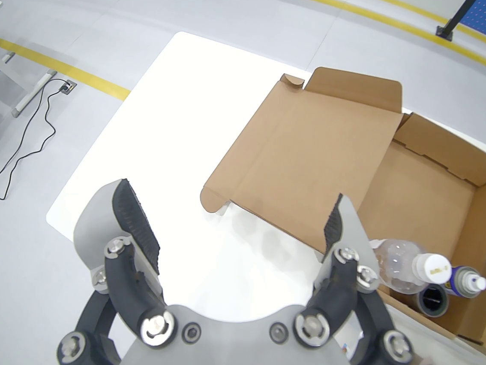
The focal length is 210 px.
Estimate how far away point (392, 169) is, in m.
0.410
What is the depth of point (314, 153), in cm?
39.5
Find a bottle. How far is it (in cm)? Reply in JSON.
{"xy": [408, 269], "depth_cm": 22.3}
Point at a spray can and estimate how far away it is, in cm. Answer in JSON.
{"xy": [459, 283], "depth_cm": 26.6}
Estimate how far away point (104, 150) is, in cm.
47.9
